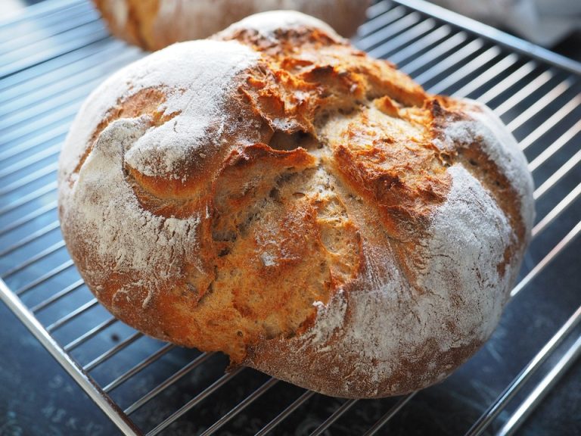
In this image, is the bread loaf @ (x=297, y=209) narrower than 0.2 m? (Y/N) N.
Find the depth of the bread loaf @ (x=297, y=209). I need it in metres. Just the number. 0.451
